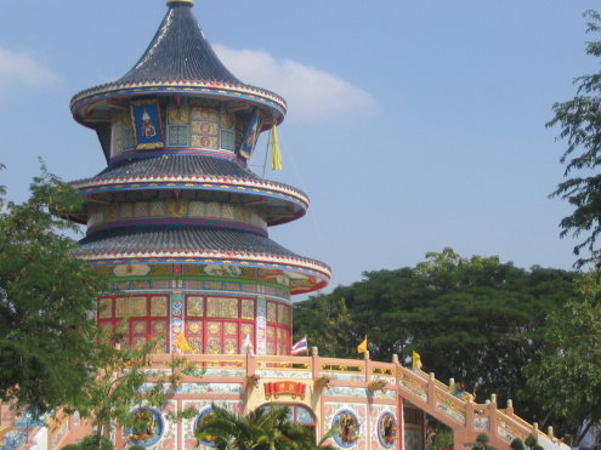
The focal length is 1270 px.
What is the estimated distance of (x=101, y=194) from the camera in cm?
5746

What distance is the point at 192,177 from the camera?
54.4m

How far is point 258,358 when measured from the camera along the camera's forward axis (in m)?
49.2

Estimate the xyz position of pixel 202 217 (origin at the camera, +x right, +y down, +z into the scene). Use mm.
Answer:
(-4409, -327, 56701)

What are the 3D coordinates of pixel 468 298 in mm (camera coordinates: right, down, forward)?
(10221, 4518, 77224)

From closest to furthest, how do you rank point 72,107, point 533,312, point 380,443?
point 380,443 < point 72,107 < point 533,312

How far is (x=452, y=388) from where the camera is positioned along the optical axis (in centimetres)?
5664

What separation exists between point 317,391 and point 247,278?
25.6 ft

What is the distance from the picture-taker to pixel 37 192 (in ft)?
112

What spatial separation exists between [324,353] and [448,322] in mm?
8062

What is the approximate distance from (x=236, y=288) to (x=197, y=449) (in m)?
9.83

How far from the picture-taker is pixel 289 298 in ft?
195

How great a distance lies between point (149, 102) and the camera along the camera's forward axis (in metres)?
58.6

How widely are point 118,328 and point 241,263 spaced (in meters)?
5.76

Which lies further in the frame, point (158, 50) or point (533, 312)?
point (533, 312)

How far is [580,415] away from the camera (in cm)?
5363

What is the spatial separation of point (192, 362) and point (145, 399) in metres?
2.46

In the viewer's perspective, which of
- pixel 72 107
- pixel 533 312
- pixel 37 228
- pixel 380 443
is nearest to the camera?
pixel 37 228

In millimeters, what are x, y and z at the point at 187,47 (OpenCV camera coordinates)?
(-5488, -8616, 61493)

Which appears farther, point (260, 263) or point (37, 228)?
point (260, 263)

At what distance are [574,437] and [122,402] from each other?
1678 inches

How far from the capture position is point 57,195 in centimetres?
3419

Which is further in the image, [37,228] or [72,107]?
[72,107]
